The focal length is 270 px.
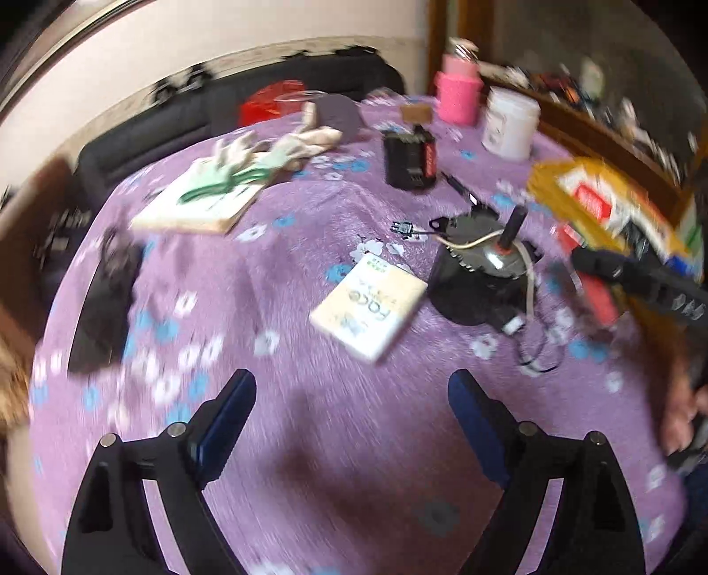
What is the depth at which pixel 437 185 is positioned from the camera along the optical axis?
10.83 inches

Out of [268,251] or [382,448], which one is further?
[268,251]

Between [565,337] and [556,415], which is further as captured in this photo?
[565,337]

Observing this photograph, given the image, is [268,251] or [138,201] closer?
[268,251]

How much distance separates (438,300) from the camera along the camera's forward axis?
0.580ft

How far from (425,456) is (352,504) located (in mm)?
46

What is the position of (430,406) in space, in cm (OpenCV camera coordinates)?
(4.5, 6.2, 14.2)

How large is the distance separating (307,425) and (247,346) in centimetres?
6.5

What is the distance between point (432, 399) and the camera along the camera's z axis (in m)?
0.145

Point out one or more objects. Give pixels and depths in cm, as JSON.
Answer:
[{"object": "tissue pack", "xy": [369, 304], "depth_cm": 16.4}]

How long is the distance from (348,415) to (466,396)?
0.072 meters

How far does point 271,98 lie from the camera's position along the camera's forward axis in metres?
0.875

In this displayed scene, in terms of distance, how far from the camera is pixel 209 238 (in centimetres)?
23.8

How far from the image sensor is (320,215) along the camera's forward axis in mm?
245

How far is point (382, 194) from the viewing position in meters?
0.263

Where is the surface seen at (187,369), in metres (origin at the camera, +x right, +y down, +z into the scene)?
(-0.112, 0.049, 0.156)

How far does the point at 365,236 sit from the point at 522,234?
160mm

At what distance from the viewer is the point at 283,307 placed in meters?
0.186
